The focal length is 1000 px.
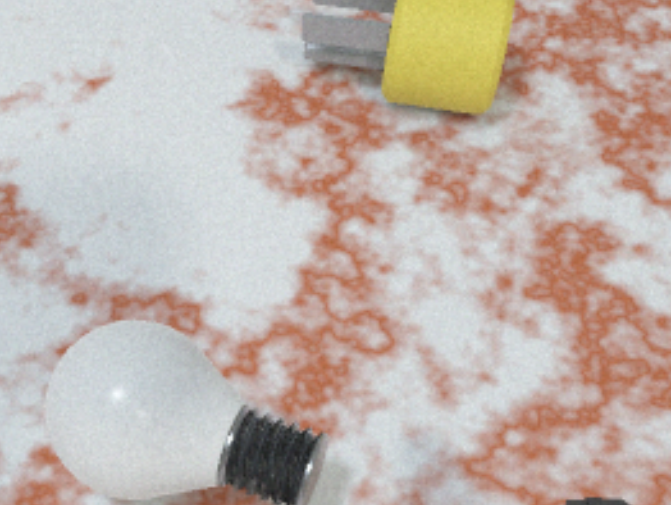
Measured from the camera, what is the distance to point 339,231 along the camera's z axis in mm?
208

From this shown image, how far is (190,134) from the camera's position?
0.22 m

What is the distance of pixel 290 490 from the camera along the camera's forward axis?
152 mm

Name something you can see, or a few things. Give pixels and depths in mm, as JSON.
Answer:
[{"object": "plug", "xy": [423, 37], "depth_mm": 212}, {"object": "bulb", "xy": [170, 421], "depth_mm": 149}]

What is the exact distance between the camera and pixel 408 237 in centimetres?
20.8

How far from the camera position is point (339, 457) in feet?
0.58
